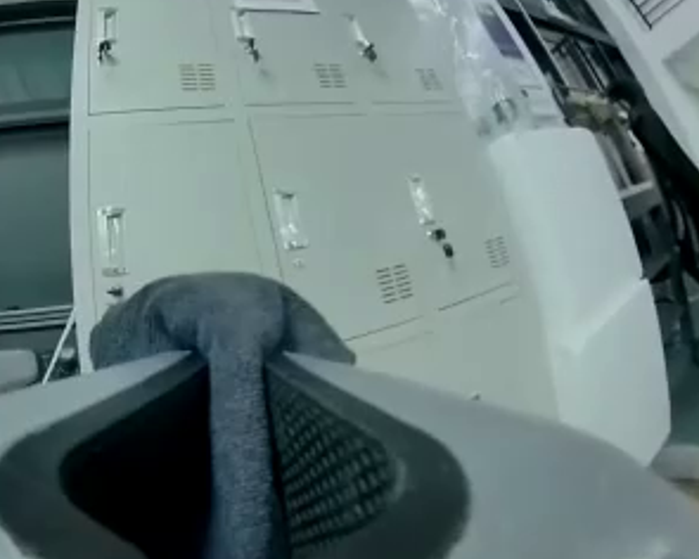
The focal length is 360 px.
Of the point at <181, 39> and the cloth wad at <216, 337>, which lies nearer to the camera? The cloth wad at <216, 337>
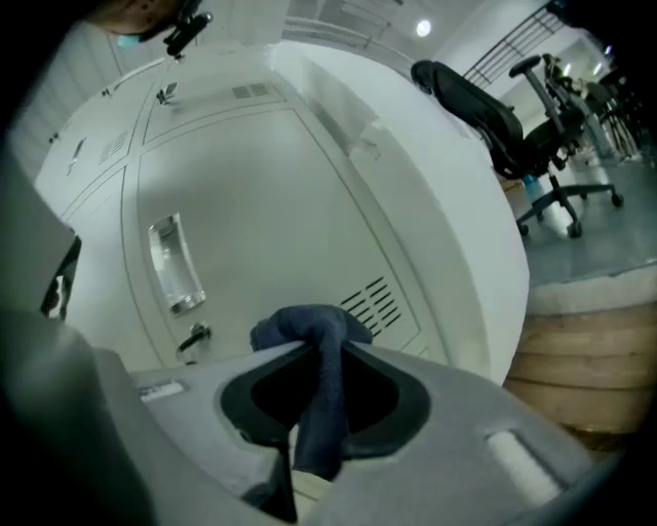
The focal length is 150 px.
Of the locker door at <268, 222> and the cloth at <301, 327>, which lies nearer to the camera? The cloth
